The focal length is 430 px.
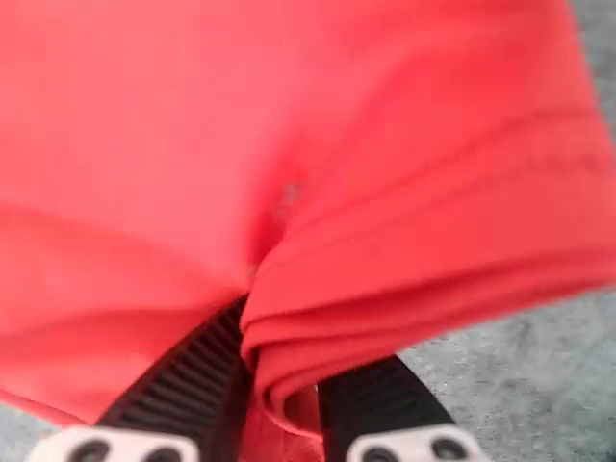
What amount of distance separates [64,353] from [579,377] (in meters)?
0.186

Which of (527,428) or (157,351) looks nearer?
(157,351)

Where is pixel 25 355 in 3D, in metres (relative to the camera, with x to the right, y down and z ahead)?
(-0.099, 0.042, 0.148)

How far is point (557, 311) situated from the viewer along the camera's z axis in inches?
5.71

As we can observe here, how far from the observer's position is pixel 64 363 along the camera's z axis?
0.487ft

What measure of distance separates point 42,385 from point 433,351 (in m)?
0.138

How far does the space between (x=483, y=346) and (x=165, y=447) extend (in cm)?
12.0

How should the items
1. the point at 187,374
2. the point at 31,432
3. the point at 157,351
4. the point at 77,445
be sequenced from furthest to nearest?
the point at 31,432
the point at 157,351
the point at 187,374
the point at 77,445

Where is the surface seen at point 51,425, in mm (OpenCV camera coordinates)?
(-119, 87, 194)

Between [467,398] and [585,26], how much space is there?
0.135m

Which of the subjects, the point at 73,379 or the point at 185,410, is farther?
the point at 73,379

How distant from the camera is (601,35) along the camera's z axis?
10.0 centimetres

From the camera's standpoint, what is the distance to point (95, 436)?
0.073 meters

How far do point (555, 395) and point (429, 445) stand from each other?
0.120 meters

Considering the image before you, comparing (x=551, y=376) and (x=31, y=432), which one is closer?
(x=551, y=376)

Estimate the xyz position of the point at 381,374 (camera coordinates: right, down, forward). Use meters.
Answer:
(0.015, 0.033, 0.100)

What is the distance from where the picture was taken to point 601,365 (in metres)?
0.159

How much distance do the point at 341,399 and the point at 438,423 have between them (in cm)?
2.1

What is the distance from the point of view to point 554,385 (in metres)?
0.166

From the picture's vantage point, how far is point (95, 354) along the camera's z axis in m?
0.148

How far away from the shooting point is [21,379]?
0.489ft

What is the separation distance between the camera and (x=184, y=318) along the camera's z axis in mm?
144

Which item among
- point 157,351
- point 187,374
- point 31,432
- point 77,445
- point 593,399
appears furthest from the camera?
point 31,432
